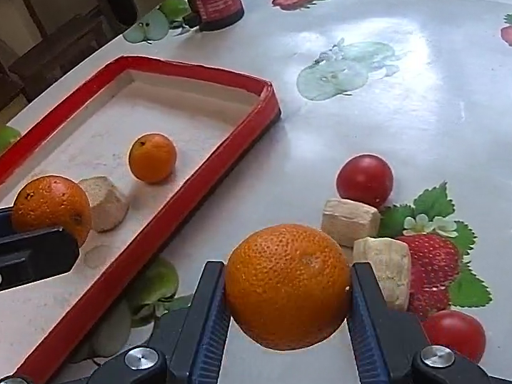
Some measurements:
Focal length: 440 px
1. Would the red tomato at x=366, y=176 have to shift right in the image to move horizontally toward the small orange fruit at x=287, y=277?
No
2. Which side of the frame should the arm head for if it wants to touch the red tomato at x=366, y=176: right or left?
Right
3. A gripper starting at the camera moves straight at a fixed speed. Which of the red tomato at x=366, y=176 or the small orange fruit at x=287, y=277 takes less time to reach?
The small orange fruit
4. When a scanner sweeps this picture from top to bottom, does it reach the small orange fruit at x=287, y=277 earlier than the red tomato at x=366, y=176?
No
